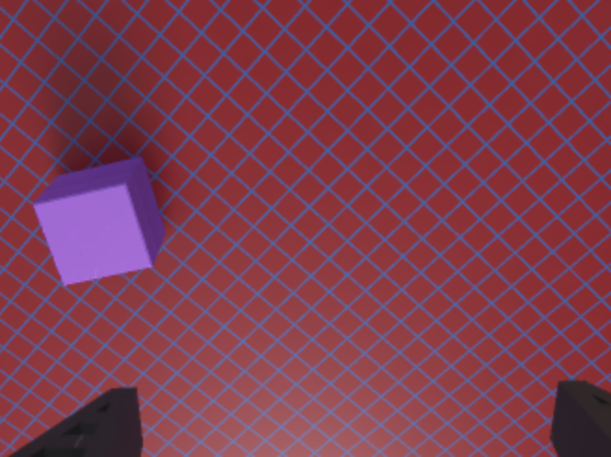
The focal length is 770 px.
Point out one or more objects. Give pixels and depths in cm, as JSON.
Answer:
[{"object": "block", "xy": [101, 221], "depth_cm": 22.9}]

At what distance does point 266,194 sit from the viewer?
25.8cm

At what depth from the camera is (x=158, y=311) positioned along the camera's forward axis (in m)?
0.273

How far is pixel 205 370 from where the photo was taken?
28.2 centimetres

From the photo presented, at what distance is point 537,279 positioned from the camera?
0.272 metres

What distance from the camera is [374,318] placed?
0.276m

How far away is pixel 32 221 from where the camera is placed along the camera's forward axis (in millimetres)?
260

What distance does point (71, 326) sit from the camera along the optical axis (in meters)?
0.274
